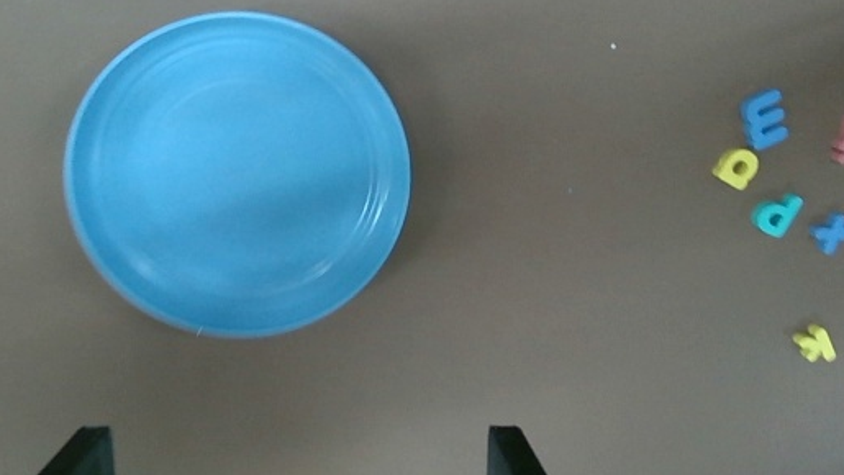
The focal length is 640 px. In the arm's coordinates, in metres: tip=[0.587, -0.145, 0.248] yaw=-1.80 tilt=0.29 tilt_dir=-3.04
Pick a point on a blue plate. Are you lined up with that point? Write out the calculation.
Blue plate: at (236, 159)
Where the gripper would land: (286, 167)
Error right in the picture ≈ -0.029 m
Error up in the picture ≈ 0.007 m
Picture right, in the arm's axes = (cos(yaw), sin(yaw)) = (cos(-1.80), sin(-1.80)) = (-0.227, -0.974)
Picture up, in the arm's axes = (-sin(yaw), cos(yaw)) = (0.974, -0.227)
Move = error right · picture right + error up · picture up = -0.029 · (-0.227, -0.974) + 0.007 · (0.974, -0.227) = (0.013, 0.027) m
Goal = tip + move = (0.587, -0.145) + (0.013, 0.027) = (0.600, -0.118) m
Length of the move = √(0.013² + 0.027²) = 0.030 m
Lined up (within 0.02 m)? 0.030 ≥ 0.02, so no
